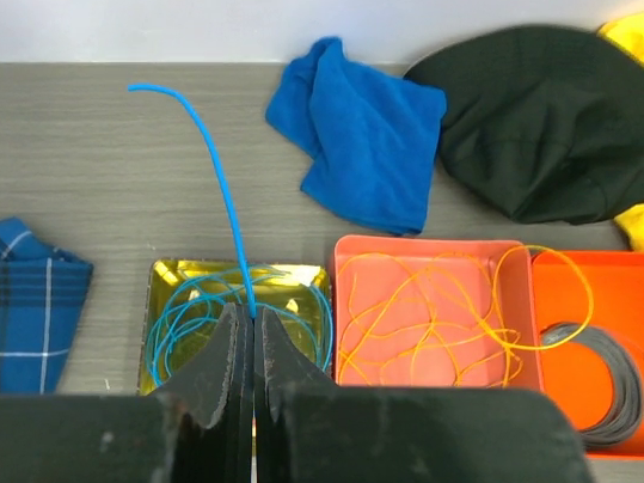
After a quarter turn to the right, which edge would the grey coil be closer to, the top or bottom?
Bottom.
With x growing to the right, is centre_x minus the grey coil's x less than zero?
Yes.
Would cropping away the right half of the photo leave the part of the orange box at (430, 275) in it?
No.
